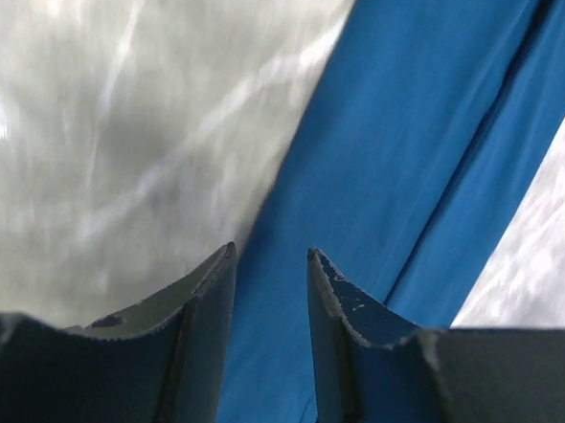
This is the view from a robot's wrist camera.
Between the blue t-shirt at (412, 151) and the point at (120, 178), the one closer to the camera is the point at (120, 178).
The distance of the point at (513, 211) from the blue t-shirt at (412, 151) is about 14.1 cm.
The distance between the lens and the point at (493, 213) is 28.0 cm.
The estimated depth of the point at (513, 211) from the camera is 29.4 cm.
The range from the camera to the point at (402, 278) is 25.8 cm.
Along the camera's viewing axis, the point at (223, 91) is 15.5 cm out.
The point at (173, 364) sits 7.1 cm from the camera.
